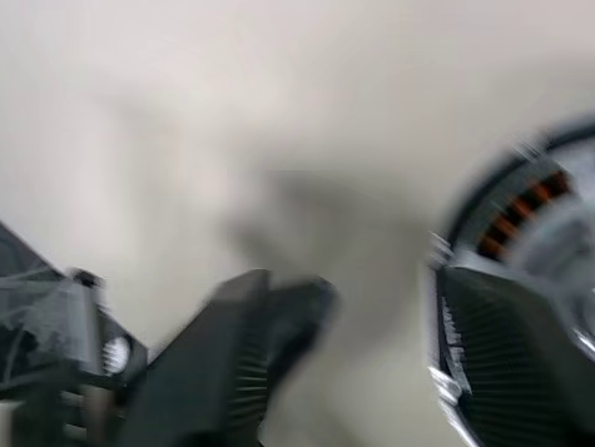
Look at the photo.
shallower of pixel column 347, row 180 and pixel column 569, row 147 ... pixel column 569, row 147
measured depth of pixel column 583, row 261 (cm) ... 11.1
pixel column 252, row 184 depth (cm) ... 22.9
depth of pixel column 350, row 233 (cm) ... 19.2
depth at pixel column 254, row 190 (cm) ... 22.8
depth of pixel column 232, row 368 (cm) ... 6.6
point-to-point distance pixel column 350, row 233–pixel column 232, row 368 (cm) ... 13.0
